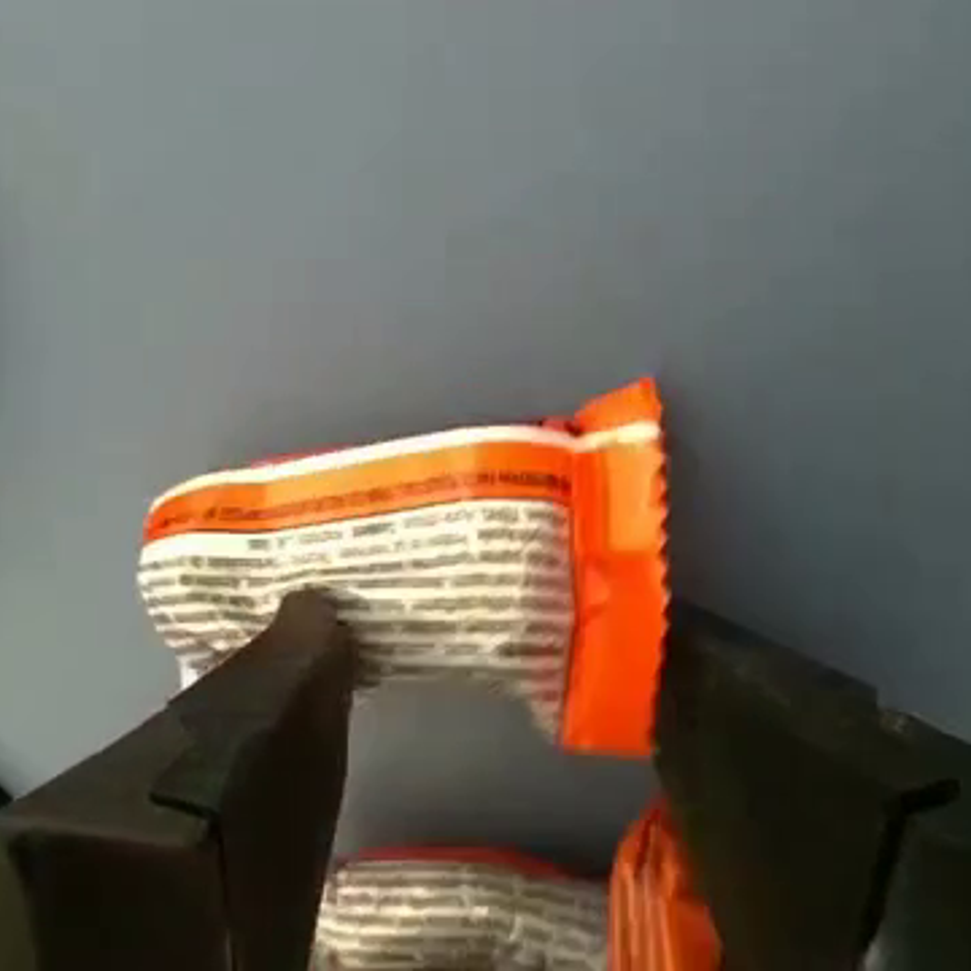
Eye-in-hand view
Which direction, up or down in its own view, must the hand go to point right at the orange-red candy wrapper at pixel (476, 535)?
The gripper should go up.
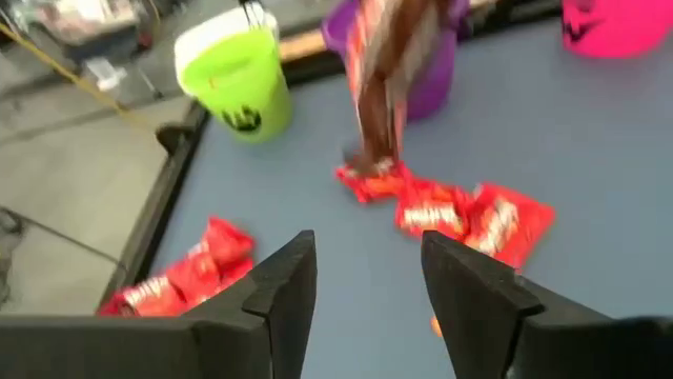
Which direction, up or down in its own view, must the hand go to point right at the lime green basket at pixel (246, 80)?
The gripper should go up.
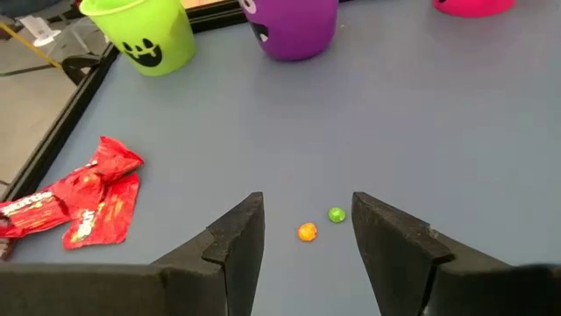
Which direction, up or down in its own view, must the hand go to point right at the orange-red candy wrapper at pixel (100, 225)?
The gripper should go down.
